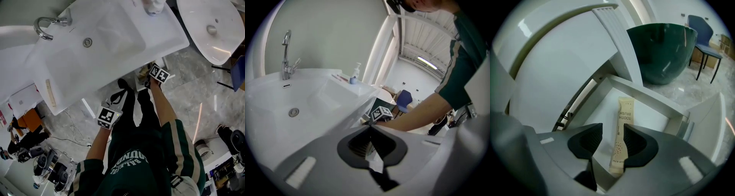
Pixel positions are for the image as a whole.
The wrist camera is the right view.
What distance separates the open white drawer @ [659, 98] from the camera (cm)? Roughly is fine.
10 centimetres
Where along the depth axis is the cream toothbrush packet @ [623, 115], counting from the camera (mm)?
149 millimetres
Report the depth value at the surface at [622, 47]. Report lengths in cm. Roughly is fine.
10 centimetres
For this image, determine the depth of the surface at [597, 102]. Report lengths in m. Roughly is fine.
0.19 metres
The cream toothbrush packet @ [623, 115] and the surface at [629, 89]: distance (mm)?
70 millimetres
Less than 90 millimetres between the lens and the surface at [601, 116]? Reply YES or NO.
NO
